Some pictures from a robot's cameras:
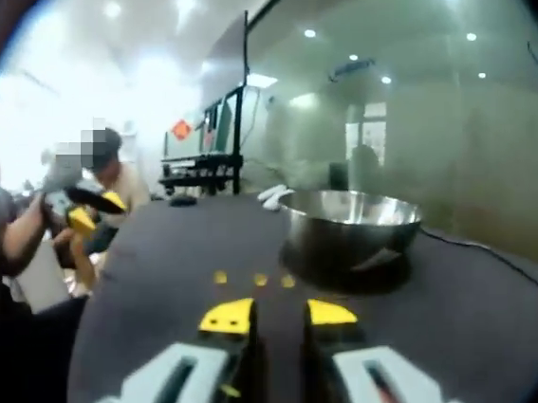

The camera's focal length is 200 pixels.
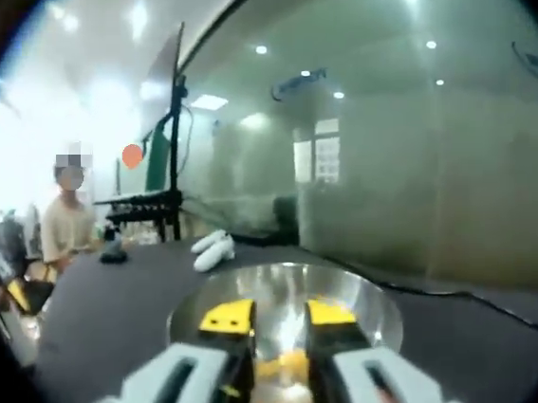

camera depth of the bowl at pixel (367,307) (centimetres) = 16.5
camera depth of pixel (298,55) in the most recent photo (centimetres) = 53.8
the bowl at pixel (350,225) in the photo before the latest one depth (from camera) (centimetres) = 16.3
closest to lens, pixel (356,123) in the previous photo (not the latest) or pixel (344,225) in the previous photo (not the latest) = pixel (344,225) in the previous photo (not the latest)
